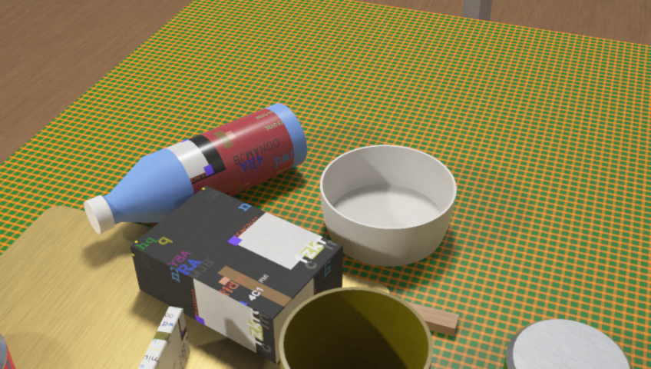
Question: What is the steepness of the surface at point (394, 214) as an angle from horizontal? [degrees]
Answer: 0

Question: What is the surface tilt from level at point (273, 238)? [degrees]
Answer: 0

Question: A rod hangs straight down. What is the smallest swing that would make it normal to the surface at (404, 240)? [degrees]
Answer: 87

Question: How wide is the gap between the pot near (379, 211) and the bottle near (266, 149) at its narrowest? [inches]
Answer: 1.7

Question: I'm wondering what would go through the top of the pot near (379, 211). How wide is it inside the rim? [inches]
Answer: 4.4

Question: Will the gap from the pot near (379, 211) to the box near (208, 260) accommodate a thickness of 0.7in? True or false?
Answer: true

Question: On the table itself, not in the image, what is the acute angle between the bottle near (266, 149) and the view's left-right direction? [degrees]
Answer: 38

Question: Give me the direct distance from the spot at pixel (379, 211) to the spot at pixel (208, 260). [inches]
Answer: 7.0

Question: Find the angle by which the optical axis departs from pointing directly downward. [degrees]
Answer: 52

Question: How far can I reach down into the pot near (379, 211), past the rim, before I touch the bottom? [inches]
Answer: 1.6

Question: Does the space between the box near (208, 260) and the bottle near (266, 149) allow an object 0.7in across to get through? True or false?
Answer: false

